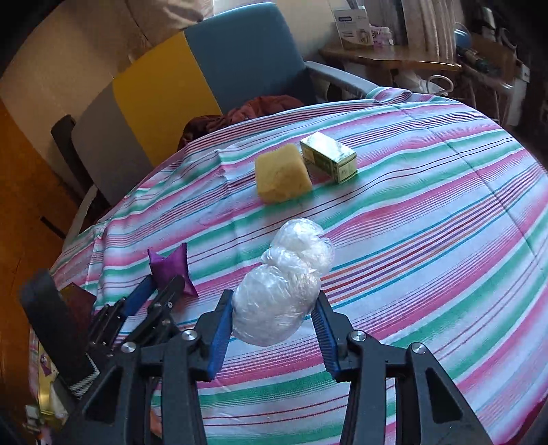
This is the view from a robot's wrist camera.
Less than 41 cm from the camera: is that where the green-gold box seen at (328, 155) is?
yep
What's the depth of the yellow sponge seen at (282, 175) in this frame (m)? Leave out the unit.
0.217
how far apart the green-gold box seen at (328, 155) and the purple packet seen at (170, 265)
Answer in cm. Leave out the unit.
20.6
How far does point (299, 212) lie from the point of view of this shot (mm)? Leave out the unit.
225
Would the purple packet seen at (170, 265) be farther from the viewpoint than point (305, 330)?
yep
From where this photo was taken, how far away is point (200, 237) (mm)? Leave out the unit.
250
